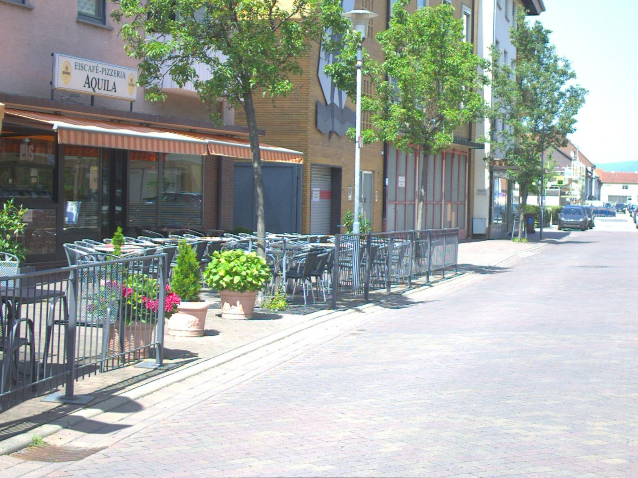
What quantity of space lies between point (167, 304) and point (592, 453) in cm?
506

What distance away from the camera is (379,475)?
7.89m

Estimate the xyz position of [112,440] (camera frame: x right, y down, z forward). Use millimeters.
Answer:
(-1410, 1366, 9330)

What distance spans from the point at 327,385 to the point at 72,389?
7.16ft

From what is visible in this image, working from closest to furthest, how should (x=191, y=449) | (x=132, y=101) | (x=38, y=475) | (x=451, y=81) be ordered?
(x=38, y=475) → (x=191, y=449) → (x=132, y=101) → (x=451, y=81)

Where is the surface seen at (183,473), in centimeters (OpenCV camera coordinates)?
(-80, 138, 812)

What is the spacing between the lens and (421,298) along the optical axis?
873 inches

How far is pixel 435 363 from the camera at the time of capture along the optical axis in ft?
43.0

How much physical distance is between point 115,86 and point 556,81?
31.8 metres

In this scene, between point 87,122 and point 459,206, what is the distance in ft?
98.4

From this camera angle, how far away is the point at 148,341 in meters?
12.7

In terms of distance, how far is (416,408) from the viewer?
10.4 meters

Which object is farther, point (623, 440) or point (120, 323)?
point (120, 323)

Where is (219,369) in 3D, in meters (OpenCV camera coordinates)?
(-0.92, 1.20, 12.65)

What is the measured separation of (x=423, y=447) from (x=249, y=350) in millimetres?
5337

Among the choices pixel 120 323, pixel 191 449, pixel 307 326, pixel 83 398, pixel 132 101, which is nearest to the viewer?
pixel 191 449

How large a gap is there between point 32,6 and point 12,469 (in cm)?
1587

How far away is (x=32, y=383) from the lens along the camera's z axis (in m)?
11.0

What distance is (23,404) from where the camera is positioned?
33.1 ft

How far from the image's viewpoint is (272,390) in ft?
37.5

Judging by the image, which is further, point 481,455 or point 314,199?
point 314,199

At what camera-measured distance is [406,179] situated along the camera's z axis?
44.5m

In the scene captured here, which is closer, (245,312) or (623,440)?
(623,440)
